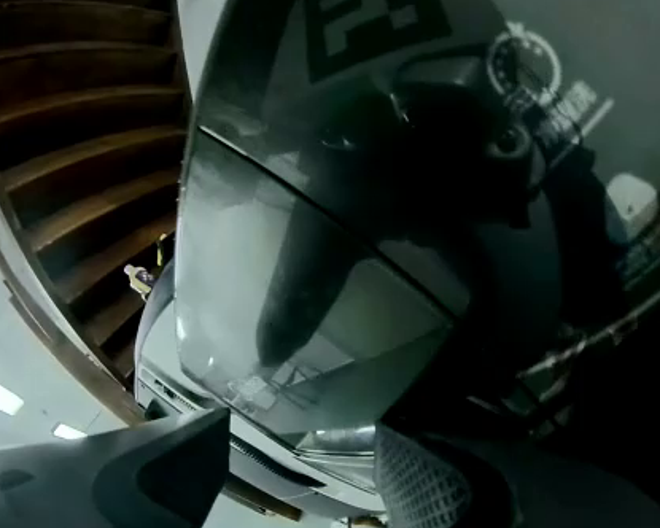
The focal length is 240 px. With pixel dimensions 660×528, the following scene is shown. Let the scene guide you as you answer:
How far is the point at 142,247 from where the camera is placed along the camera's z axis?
44.47 inches

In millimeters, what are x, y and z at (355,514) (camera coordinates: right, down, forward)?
(106, 760, 512)

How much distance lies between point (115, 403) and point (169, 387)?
1.05 metres

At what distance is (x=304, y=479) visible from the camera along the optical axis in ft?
1.50

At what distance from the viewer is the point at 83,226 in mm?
785

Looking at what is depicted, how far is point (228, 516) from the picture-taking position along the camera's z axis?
120.0 centimetres

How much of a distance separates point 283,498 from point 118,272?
1.33 metres

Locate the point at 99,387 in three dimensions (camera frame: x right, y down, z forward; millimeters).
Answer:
(-1310, 673, 888)

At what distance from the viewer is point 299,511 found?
98.8 centimetres

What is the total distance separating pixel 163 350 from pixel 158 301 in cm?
10.7

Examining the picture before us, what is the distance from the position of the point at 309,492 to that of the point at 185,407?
0.42 metres

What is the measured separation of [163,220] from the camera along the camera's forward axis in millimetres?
1336

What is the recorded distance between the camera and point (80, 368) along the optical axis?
87.6 cm

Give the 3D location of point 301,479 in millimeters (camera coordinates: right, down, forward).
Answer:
(-58, 536, 457)

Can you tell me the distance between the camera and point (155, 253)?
4.179 ft

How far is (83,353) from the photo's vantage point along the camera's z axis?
3.046 feet
